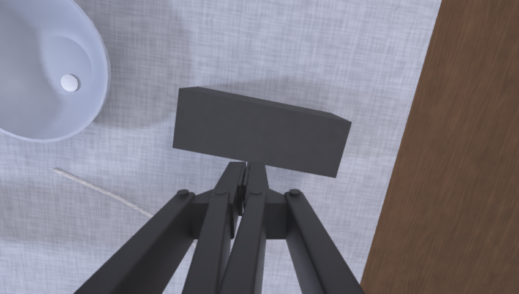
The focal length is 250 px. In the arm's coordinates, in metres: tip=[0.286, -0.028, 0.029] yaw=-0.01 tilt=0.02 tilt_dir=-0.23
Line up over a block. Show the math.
Block: at (259, 131)
Where the gripper would land: (251, 139)
Offset right in the picture: about 0.008 m
Offset up in the picture: about 0.007 m
Picture right, in the arm's axes = (cos(yaw), sin(yaw)) = (cos(-0.01), sin(-0.01)) = (1.000, -0.010)
Picture up, in the arm's axes = (-sin(yaw), cos(yaw)) = (0.010, 1.000)
Move = offset right * picture right + offset up * picture up = 0.008 * (1.000, -0.010) + 0.007 * (0.010, 1.000) = (0.008, 0.007) m
Target = tip + move = (0.286, -0.028) + (0.008, 0.007) = (0.294, -0.021) m
Length of the move = sqrt(0.008^2 + 0.007^2) = 0.011 m
Lined up already (within 0.02 m)? 0.011 < 0.02, so yes
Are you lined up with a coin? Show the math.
Coin: at (70, 82)
Where the gripper would land: (251, 139)
Offset right in the picture: about -0.211 m
Offset up in the picture: about 0.054 m
Picture right, in the arm's axes = (cos(yaw), sin(yaw)) = (cos(-0.01), sin(-0.01)) = (1.000, -0.010)
Picture up, in the arm's axes = (-sin(yaw), cos(yaw)) = (0.010, 1.000)
Move = offset right * picture right + offset up * picture up = -0.211 * (1.000, -0.010) + 0.054 * (0.010, 1.000) = (-0.210, 0.056) m
Target = tip + move = (0.286, -0.028) + (-0.210, 0.056) = (0.076, 0.028) m
Length of the move = sqrt((-0.210)^2 + 0.056^2) = 0.217 m
Lined up (within 0.02 m)? 0.217 >= 0.02, so no
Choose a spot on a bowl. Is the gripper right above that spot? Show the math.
Bowl: at (41, 65)
Where the gripper would land: (251, 139)
Offset right in the picture: about -0.240 m
Offset up in the picture: about 0.074 m
Picture right, in the arm's axes = (cos(yaw), sin(yaw)) = (cos(-0.01), sin(-0.01)) = (1.000, -0.010)
Picture up, in the arm's axes = (-sin(yaw), cos(yaw)) = (0.010, 1.000)
Move = offset right * picture right + offset up * picture up = -0.240 * (1.000, -0.010) + 0.074 * (0.010, 1.000) = (-0.239, 0.076) m
Target = tip + move = (0.286, -0.028) + (-0.239, 0.076) = (0.047, 0.048) m
Length of the move = sqrt((-0.239)^2 + 0.076^2) = 0.251 m
Lined up (within 0.02 m)? 0.251 >= 0.02, so no
